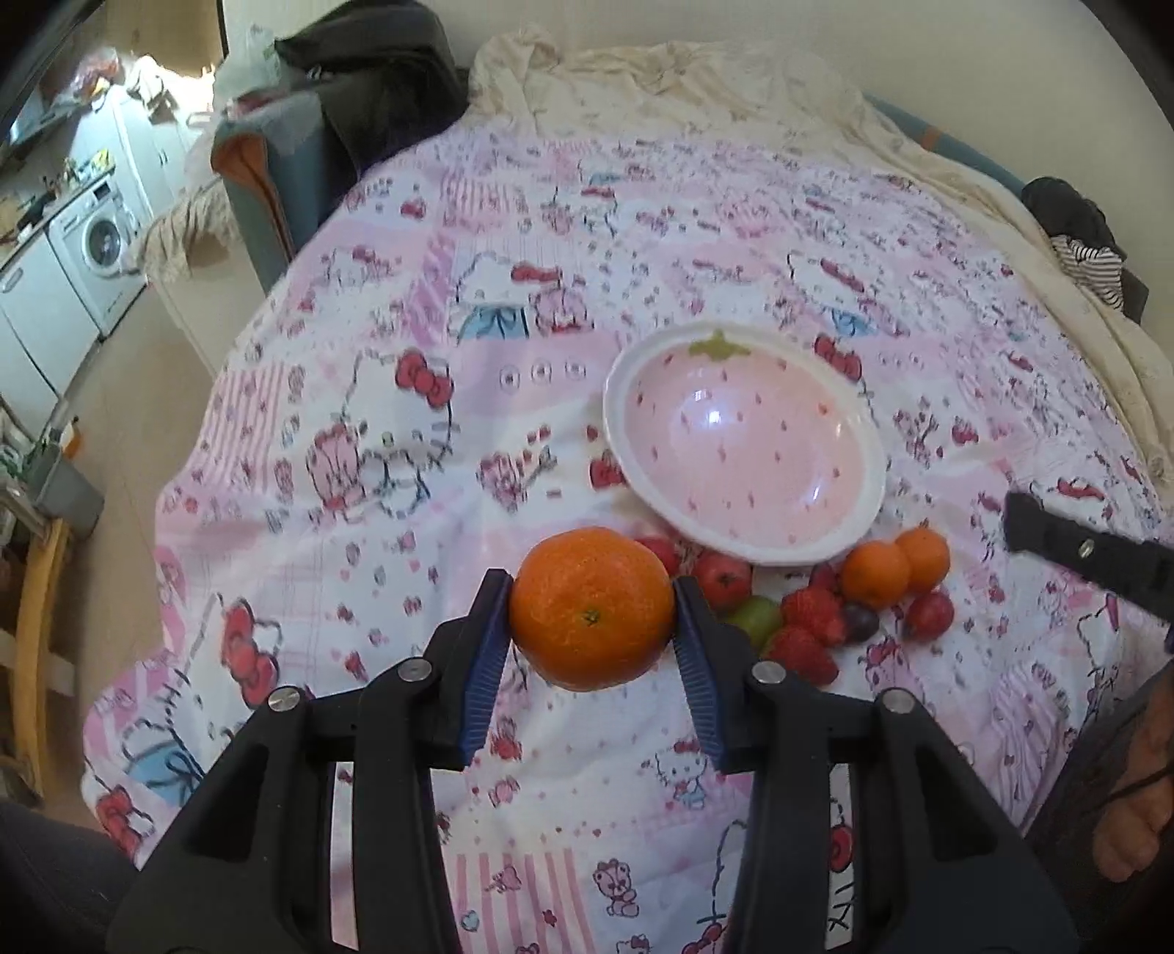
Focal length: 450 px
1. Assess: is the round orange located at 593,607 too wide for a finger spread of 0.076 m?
No
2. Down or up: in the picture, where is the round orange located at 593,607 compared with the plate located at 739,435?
Down
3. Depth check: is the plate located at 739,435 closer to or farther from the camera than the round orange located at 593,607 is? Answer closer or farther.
Farther
